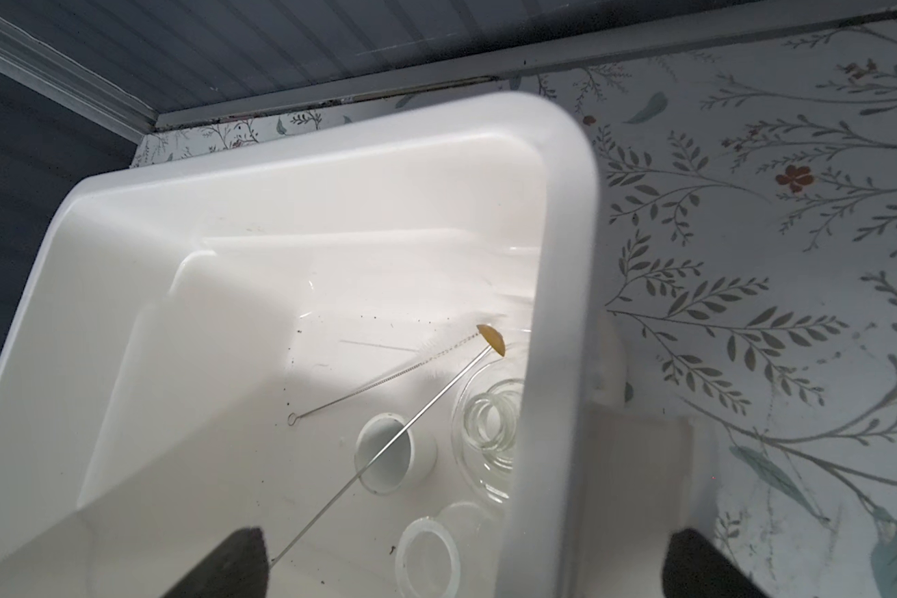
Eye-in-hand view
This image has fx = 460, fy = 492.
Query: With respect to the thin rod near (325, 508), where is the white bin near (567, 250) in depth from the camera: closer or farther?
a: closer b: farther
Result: a
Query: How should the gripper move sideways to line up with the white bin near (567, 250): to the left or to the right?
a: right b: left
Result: a
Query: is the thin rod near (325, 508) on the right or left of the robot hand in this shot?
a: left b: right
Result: a
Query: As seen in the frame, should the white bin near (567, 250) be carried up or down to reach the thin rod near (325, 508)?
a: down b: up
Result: a
